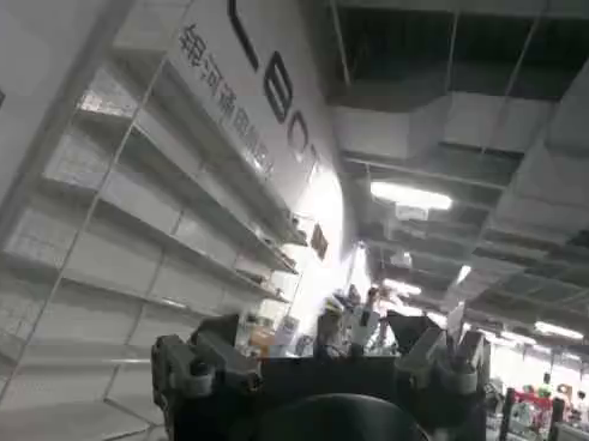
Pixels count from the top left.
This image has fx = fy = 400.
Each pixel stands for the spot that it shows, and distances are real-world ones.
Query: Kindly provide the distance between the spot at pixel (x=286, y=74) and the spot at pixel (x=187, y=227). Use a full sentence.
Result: The segment joining the spot at pixel (x=286, y=74) and the spot at pixel (x=187, y=227) has a length of 2.04m.
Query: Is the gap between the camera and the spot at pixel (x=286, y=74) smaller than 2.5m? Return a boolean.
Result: False
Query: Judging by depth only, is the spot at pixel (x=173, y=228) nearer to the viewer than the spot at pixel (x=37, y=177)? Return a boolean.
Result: False
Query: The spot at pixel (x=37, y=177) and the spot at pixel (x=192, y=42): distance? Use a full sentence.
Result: Going straight from the spot at pixel (x=37, y=177) to the spot at pixel (x=192, y=42) covers 1.41m.
